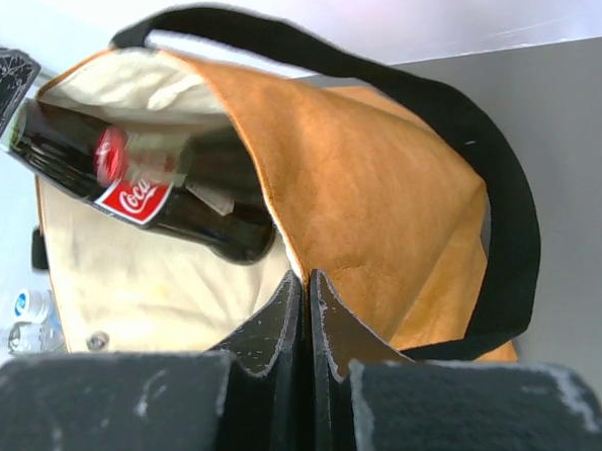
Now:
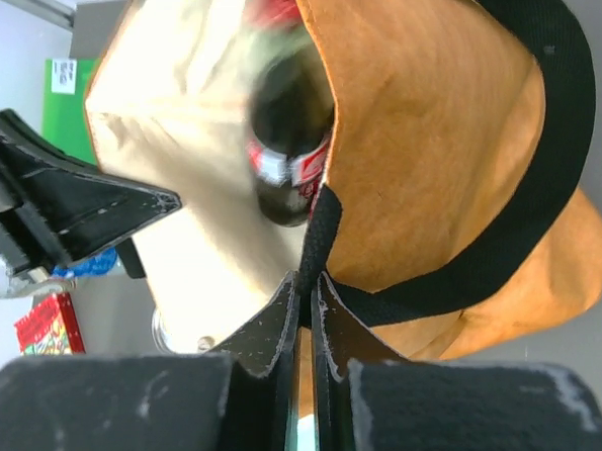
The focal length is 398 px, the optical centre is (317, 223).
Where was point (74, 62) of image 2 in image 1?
hidden
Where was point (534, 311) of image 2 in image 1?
hidden
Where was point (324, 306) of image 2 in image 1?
on the gripper
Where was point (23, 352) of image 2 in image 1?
hidden
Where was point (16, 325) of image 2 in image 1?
hidden
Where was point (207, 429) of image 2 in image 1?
on the gripper
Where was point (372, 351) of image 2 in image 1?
on the gripper
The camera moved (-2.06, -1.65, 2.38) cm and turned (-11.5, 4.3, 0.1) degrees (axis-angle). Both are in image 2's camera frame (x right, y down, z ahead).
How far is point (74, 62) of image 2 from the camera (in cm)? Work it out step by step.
In image 1: hidden, so can't triangulate
Estimated depth ≈ 62.0 cm
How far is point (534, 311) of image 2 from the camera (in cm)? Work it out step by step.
In image 1: hidden, so can't triangulate
Estimated depth ≈ 30.8 cm
